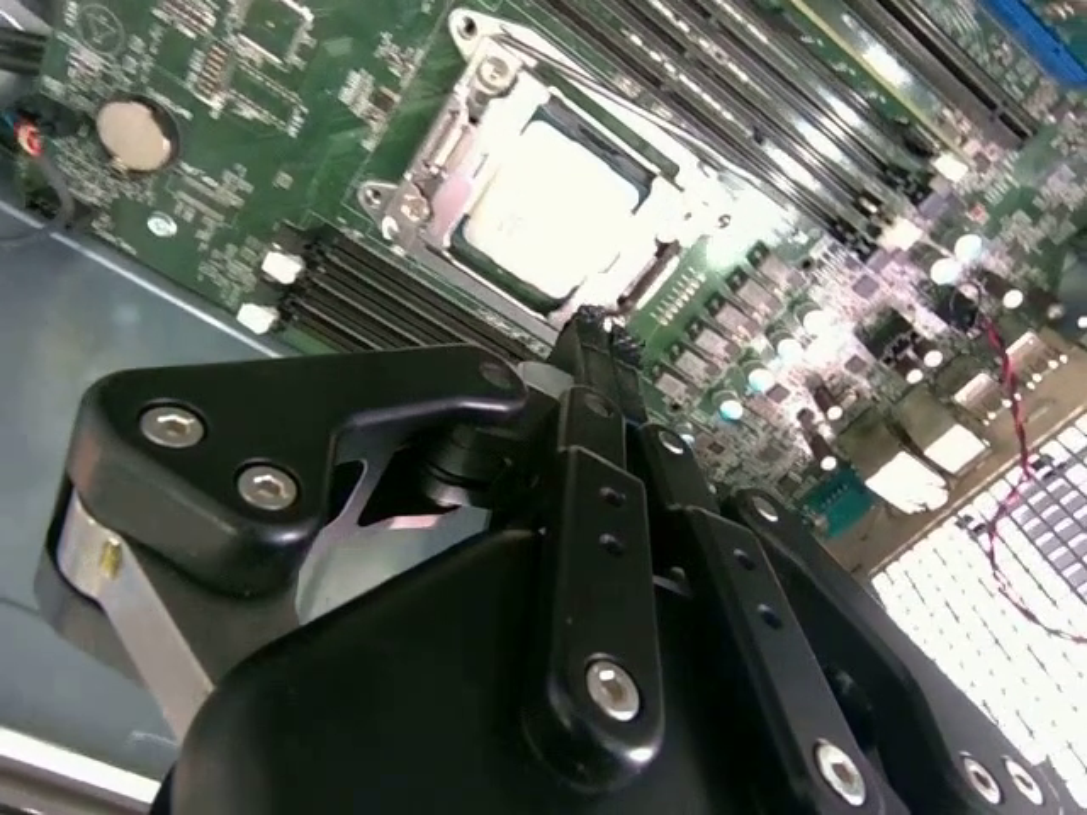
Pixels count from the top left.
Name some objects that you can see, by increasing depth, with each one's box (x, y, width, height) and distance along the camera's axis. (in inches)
1. black memory slot: [883, 0, 158, 139]; 7.1 in
2. black memory slot: [849, 0, 185, 149]; 7.3 in
3. black memory slot: [673, 0, 224, 177]; 7.6 in
4. black memory slot: [596, 0, 275, 205]; 7.6 in
5. black memory slot: [542, 0, 300, 228]; 7.8 in
6. green motherboard: [41, 0, 1046, 533]; 8.1 in
7. black memory slot: [284, 229, 251, 133]; 8.8 in

